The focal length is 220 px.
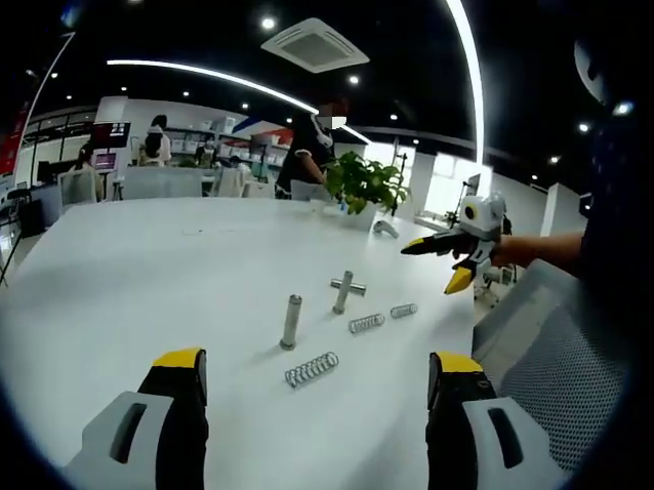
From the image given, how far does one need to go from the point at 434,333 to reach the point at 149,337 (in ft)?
1.165

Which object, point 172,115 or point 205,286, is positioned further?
point 172,115

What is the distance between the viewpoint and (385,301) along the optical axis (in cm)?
34.0

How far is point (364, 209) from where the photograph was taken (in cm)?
90.4

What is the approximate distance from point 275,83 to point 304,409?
4.564 m

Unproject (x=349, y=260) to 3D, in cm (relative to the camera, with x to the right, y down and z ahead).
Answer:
(5.1, 3.7, 50.3)

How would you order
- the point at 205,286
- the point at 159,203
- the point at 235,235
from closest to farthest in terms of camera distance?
the point at 205,286, the point at 235,235, the point at 159,203

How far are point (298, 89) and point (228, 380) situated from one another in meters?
4.627

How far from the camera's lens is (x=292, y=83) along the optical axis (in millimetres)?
3235

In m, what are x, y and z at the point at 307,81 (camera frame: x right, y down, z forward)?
(-0.355, -3.014, 3.149)

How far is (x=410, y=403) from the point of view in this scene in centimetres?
14.9

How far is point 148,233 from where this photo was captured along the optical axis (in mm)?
376

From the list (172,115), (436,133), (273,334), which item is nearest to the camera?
(273,334)

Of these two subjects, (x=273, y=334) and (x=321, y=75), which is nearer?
(x=273, y=334)

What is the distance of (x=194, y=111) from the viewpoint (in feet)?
10.555

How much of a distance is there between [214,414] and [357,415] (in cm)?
11.1

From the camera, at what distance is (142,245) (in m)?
0.314

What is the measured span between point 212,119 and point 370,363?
16.538ft

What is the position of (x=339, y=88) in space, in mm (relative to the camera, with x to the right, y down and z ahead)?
(248, -2945, 3306)

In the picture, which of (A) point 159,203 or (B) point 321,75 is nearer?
(A) point 159,203

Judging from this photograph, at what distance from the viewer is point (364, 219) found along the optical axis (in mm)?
921

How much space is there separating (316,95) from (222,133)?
6.949 feet

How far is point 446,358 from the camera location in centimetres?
8.6
